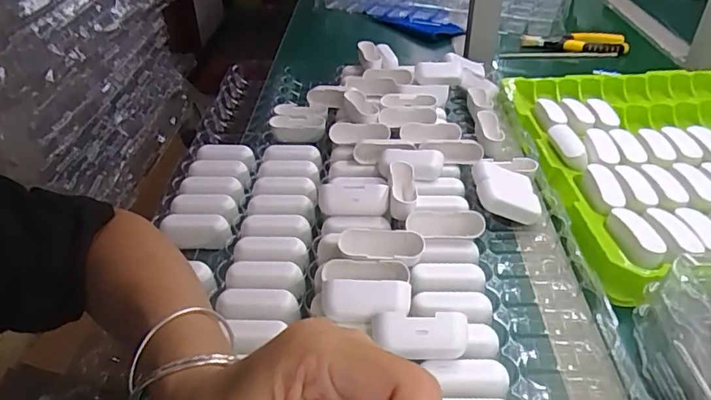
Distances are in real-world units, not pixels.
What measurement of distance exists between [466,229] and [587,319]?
0.382 feet

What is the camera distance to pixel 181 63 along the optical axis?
4.546ft

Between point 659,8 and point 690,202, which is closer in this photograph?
point 690,202

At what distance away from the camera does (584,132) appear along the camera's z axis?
595mm

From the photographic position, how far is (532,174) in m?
0.536

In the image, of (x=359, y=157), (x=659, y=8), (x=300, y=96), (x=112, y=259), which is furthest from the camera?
(x=659, y=8)

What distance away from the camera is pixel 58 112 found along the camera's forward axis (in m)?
0.835

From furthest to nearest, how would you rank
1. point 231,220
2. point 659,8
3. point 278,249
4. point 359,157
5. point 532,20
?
point 659,8
point 532,20
point 359,157
point 231,220
point 278,249

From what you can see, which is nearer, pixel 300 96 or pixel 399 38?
pixel 300 96

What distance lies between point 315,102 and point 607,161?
0.344 m

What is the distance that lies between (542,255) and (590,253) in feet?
0.133

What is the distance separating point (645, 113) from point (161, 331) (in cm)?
63.7

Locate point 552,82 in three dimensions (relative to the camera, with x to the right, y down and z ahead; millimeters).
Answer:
(275, -164, 725)

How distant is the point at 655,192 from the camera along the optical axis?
19.19 inches

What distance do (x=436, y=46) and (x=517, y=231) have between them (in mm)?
495

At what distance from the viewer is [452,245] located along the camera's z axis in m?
0.443

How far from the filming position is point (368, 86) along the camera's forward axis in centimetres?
66.6

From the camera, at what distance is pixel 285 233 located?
460 mm

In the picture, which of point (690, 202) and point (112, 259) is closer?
point (112, 259)

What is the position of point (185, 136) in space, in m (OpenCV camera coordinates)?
(-0.499, -0.188, 1.528)

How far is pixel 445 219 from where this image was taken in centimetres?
44.7

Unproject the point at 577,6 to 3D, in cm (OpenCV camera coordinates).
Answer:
(49.3, -42.9, 115.3)

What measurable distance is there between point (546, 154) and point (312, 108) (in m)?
0.285
